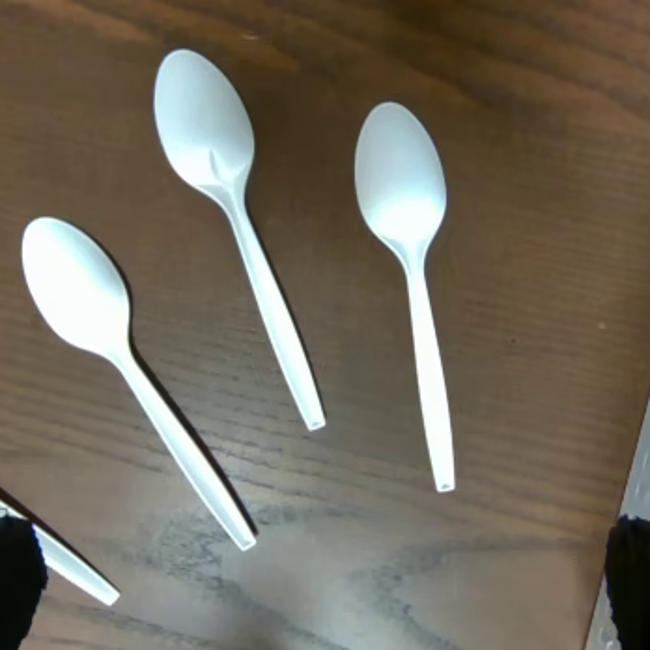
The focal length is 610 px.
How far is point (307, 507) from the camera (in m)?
0.273
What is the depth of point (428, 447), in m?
0.271
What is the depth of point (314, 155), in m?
0.256
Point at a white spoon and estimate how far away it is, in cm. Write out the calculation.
Position in the image: (396, 161)
Opposite edges: (386, 103), (451, 490)
Apparent size = √((451 − 386)² + (490 − 103)²) = 392 px
Actual size ≈ 17.0 cm
Distance = focal length × actual size ÷ apparent size = 610 × 17.0 ÷ 392 = 26.5 cm
